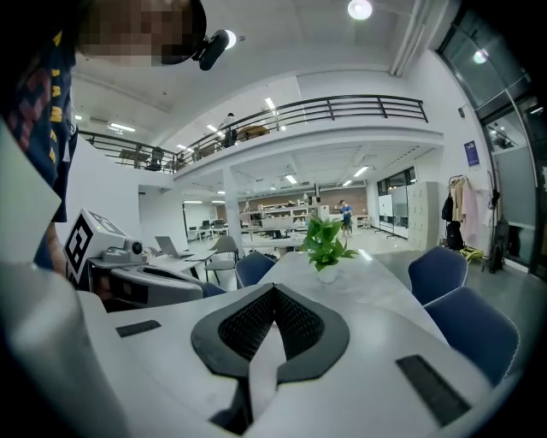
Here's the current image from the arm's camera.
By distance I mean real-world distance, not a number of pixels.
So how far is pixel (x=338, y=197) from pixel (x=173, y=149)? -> About 837.7 centimeters
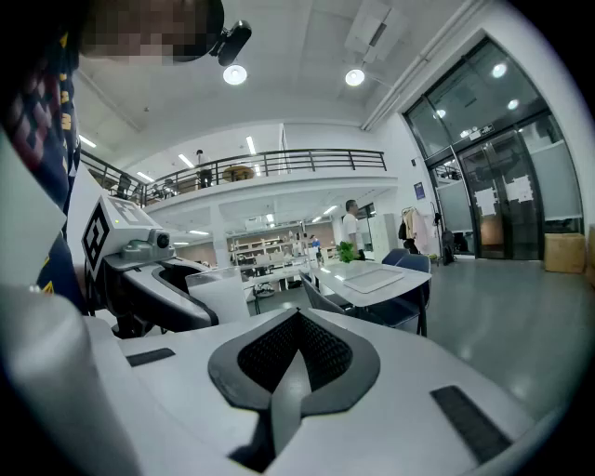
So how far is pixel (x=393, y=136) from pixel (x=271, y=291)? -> About 600.7 centimeters
